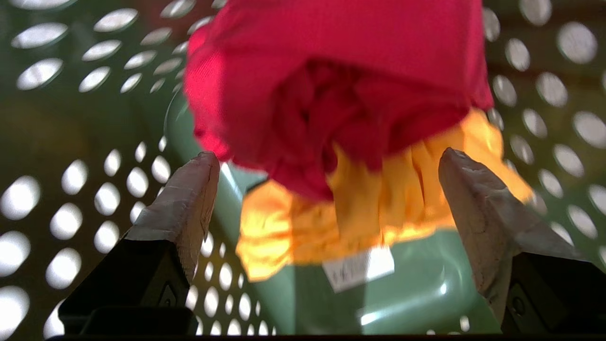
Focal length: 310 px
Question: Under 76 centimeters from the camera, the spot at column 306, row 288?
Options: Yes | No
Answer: Yes

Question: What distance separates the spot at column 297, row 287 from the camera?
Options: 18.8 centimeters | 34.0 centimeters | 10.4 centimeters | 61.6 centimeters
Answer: 34.0 centimeters

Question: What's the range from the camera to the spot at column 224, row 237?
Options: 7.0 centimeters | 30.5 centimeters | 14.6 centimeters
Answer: 30.5 centimeters

